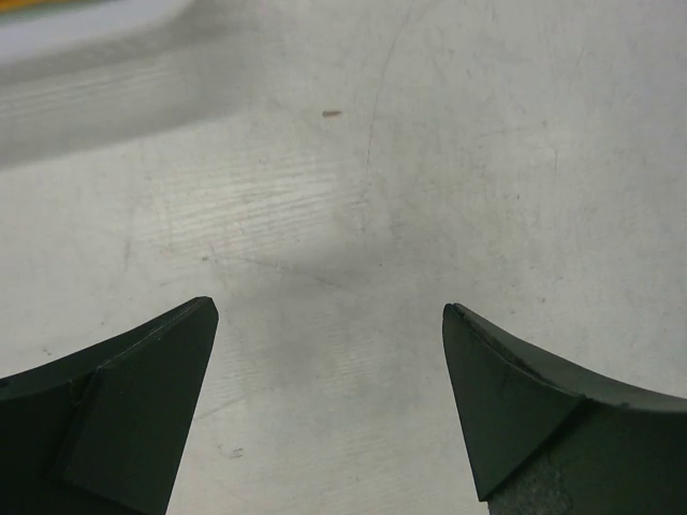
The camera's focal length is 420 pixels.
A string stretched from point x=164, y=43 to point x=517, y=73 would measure twenty-three centimetres.
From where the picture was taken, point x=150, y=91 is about twenty-six centimetres away.
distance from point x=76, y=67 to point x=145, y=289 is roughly fourteen centimetres
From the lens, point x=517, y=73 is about twenty-eight centimetres away.
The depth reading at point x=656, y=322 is thirty-one centimetres.
